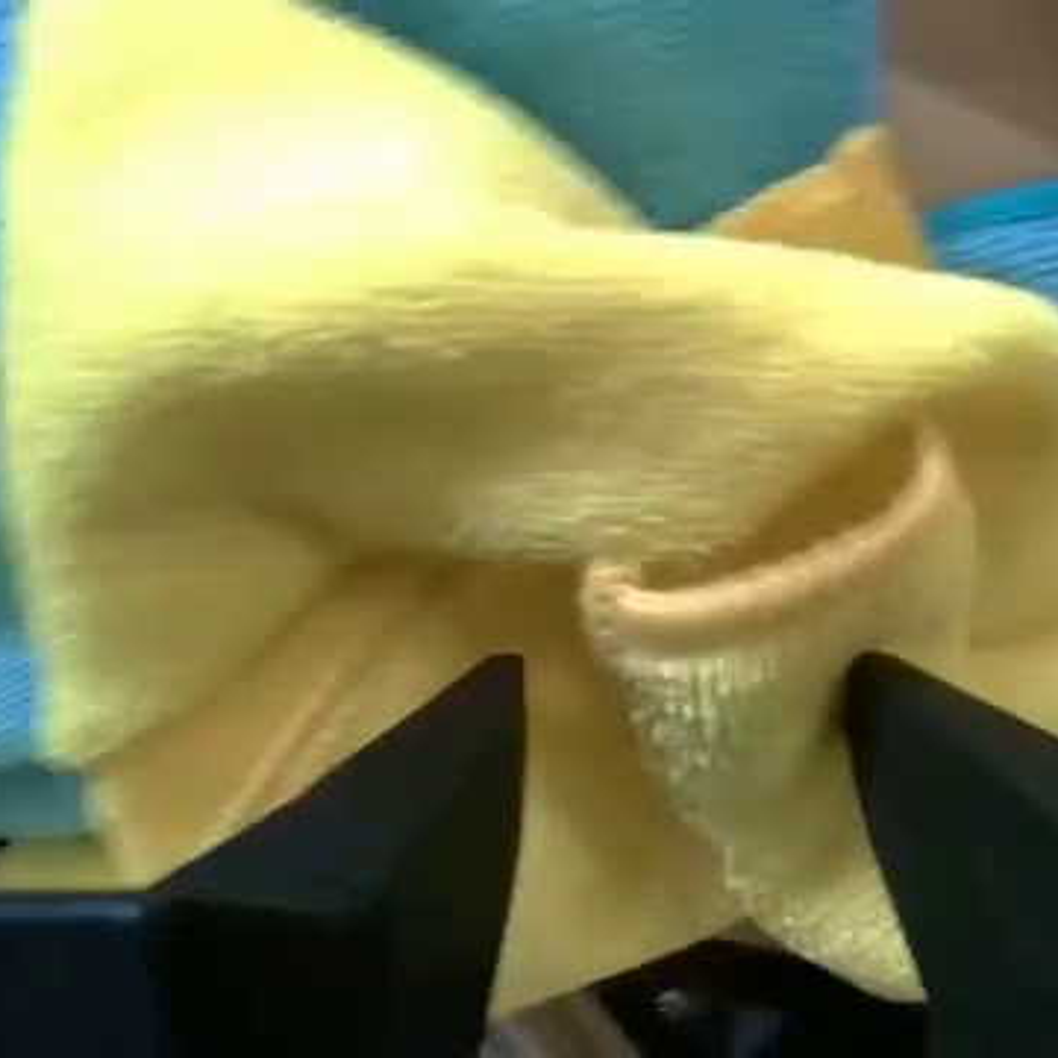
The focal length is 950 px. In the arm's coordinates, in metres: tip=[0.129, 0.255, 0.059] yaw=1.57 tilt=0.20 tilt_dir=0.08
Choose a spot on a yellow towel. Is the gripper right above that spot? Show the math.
Yellow towel: pixel (427, 421)
Spot straight below the gripper: (706, 691)
Offset right in the picture ≈ -0.027 m
Offset up in the picture ≈ 0.037 m
Picture right, in the arm's axes = (cos(yaw), sin(yaw)) = (cos(1.57), sin(1.57)) = (0.001, 1.000)
Picture up, in the arm's axes = (-sin(yaw), cos(yaw)) = (-1.000, 0.001)
Move = offset right · picture right + offset up · picture up = -0.027 · (0.001, 1.000) + 0.037 · (-1.000, 0.001) = (-0.037, -0.027) m
Goal = tip + move = (0.129, 0.255) + (-0.037, -0.027) = (0.092, 0.228) m
Distance to move = √((-0.037)² + (-0.027)²) = 0.046 m
Lined up (within 0.02 m)? 0.046 ≥ 0.02, so no
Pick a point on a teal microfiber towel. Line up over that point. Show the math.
Teal microfiber towel: pixel (1027, 236)
Spot straight below the gripper: (706, 691)
Offset right in the picture ≈ 0.055 m
Offset up in the picture ≈ 0.034 m
Picture right, in the arm's axes = (cos(yaw), sin(yaw)) = (cos(1.57), sin(1.57)) = (0.001, 1.000)
Picture up, in the arm's axes = (-sin(yaw), cos(yaw)) = (-1.000, 0.001)
Move = offset right · picture right + offset up · picture up = 0.055 · (0.001, 1.000) + 0.034 · (-1.000, 0.001) = (-0.034, 0.055) m
Goal = tip + move = (0.129, 0.255) + (-0.034, 0.055) = (0.095, 0.310) m
Distance to move = √((-0.034)² + 0.055²) = 0.065 m
Lined up before moving (within 0.02 m)? 0.065 ≥ 0.02, so no
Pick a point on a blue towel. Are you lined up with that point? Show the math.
Blue towel: pixel (700, 92)
Spot straight below the gripper: (706, 691)
Offset right in the picture ≈ 0.001 m
Offset up in the picture ≈ 0.057 m
Picture right, in the arm's axes = (cos(yaw), sin(yaw)) = (cos(1.57), sin(1.57)) = (0.001, 1.000)
Picture up, in the arm's axes = (-sin(yaw), cos(yaw)) = (-1.000, 0.001)
Move = offset right · picture right + offset up · picture up = 0.001 · (0.001, 1.000) + 0.057 · (-1.000, 0.001) = (-0.057, 0.001) m
Goal = tip + move = (0.129, 0.255) + (-0.057, 0.001) = (0.072, 0.256) m
Distance to move = √((-0.057)² + 0.001²) = 0.057 m
Lined up (within 0.02 m)? 0.057 ≥ 0.02, so no
